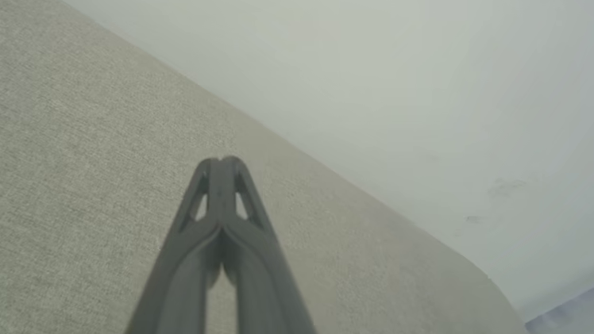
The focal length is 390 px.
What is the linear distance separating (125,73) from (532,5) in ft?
2.060

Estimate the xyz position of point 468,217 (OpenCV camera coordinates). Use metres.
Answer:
(0.370, 0.109, 0.916)

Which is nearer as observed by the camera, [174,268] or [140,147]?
[174,268]

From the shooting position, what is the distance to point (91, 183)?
9.00 inches

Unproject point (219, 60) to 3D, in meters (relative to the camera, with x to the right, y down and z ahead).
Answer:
(-0.124, -0.173, 0.610)

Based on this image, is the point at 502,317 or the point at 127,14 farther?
the point at 502,317

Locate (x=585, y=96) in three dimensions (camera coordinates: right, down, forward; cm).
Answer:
(51.9, -12.9, 76.1)

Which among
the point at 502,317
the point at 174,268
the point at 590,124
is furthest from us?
the point at 590,124

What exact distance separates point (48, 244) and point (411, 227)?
1.648 feet

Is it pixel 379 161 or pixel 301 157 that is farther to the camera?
pixel 379 161

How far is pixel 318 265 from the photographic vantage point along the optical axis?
1.132ft

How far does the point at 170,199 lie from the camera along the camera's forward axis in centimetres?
26.9

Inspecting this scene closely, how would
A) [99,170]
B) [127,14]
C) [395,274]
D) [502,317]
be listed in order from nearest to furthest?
[99,170]
[395,274]
[127,14]
[502,317]

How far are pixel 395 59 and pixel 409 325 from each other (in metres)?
0.428

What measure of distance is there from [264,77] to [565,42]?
0.503 meters

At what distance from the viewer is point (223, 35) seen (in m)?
0.586

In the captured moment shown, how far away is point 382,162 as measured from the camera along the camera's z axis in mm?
787

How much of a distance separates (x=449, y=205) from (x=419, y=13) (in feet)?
1.438

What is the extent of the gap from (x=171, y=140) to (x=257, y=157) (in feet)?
0.363

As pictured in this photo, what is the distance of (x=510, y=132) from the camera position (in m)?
0.787

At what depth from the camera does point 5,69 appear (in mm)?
237

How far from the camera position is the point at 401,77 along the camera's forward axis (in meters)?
0.680

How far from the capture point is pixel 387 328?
358 mm
